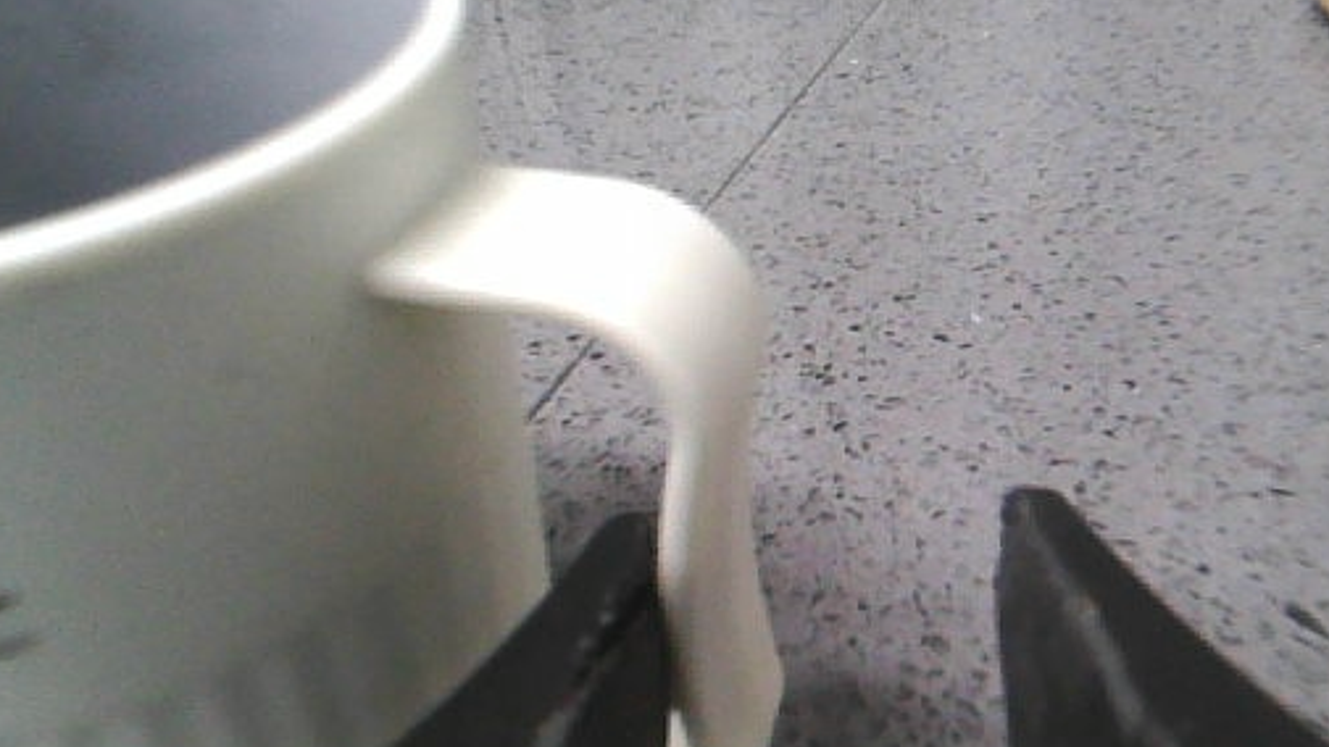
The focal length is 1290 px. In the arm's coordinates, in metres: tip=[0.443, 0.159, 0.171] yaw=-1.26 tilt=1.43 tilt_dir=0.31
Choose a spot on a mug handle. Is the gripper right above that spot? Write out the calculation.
Mug handle: at (701, 432)
Going straight down, the gripper lands: below the picture
Offset right in the picture: about -0.010 m
Offset up in the picture: about -0.007 m (measured parallel to the ground, though from here the point appears above the landing spot)
Picture right, in the arm's axes = (cos(yaw), sin(yaw)) = (cos(-1.26), sin(-1.26)) = (0.306, -0.952)
Picture up, in the arm's axes = (-sin(yaw), cos(yaw)) = (0.952, 0.306)
Move = offset right * picture right + offset up * picture up = -0.010 * (0.306, -0.952) + (-0.007) * (0.952, 0.306) = (-0.010, 0.007) m
Goal = tip + move = (0.443, 0.159) + (-0.010, 0.007) = (0.433, 0.166) m
Distance to move = sqrt((-0.010)^2 + 0.007^2) = 0.012 m
Lined up (within 0.02 m)? 0.012 < 0.02, so yes
